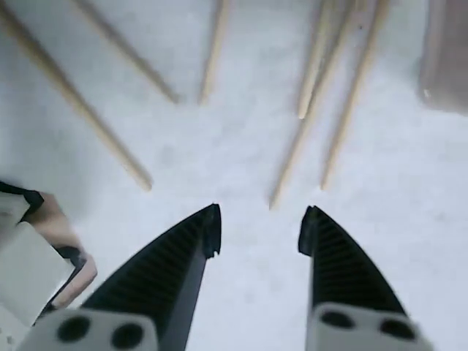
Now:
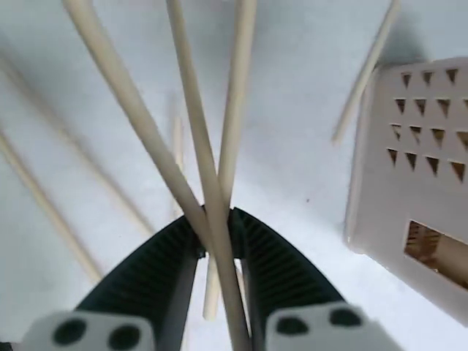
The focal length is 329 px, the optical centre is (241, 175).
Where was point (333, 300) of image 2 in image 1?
on the gripper
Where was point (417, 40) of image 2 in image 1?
out of view
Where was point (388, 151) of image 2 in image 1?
out of view
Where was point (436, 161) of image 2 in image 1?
out of view
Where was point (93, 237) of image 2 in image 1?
[83, 86]
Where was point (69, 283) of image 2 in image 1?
[72, 138]
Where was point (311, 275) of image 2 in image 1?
on the gripper
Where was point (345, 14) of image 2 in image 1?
out of view
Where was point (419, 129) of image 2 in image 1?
out of view
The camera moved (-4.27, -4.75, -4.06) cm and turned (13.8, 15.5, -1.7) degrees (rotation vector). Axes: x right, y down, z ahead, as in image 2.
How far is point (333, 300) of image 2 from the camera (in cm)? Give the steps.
In image 1: it moves with the camera, so can't triangulate
Estimated depth ~ 8.5 cm
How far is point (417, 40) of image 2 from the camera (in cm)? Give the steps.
In image 1: out of view, so can't triangulate
Estimated depth ~ 22.7 cm
